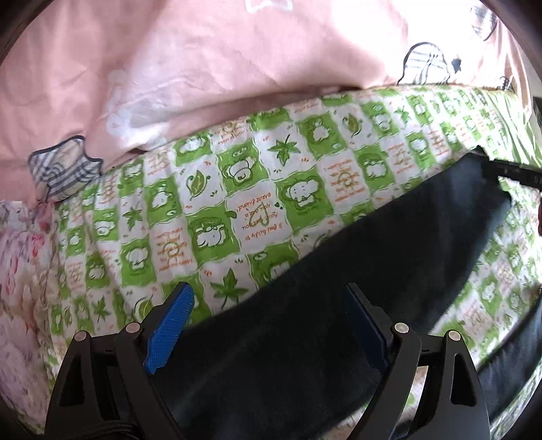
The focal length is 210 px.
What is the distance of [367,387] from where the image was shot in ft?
0.354

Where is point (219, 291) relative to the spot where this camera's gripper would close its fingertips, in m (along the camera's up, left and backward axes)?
(-0.015, 0.037, -0.026)

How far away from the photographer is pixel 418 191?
0.531 feet

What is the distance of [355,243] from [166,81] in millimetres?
205

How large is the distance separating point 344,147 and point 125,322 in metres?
0.266

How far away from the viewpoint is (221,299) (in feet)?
0.506

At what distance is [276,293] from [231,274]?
0.039m

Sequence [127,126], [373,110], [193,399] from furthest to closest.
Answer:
[373,110] → [127,126] → [193,399]

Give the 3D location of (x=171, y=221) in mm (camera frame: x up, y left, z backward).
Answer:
(5, 84, -172)

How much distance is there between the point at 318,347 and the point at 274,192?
0.405ft

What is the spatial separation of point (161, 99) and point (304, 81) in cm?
14.1

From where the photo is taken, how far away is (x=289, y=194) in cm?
16.9

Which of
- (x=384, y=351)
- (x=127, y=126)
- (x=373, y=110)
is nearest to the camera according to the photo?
(x=384, y=351)

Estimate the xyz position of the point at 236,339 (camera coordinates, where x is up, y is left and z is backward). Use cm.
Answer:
(-7.9, 2.1, -13.0)

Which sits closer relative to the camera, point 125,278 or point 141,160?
point 125,278

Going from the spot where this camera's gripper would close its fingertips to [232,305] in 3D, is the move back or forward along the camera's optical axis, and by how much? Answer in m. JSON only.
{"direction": "forward", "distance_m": 0.023}

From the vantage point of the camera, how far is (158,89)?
131mm

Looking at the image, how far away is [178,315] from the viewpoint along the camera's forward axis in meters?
0.089

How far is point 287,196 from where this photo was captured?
169 mm

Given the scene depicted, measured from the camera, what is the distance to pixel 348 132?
0.179 meters

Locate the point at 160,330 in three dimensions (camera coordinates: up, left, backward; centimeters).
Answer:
(-4.2, 4.3, -6.9)

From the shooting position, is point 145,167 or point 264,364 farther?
point 145,167

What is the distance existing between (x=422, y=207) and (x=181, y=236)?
21.9 cm

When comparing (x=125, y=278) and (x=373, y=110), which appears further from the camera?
(x=373, y=110)

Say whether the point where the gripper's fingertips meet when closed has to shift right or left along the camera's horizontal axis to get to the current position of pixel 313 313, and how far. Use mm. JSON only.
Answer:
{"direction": "right", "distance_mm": 32}

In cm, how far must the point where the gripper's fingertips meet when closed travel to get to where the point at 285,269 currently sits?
3.4

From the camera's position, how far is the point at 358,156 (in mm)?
176
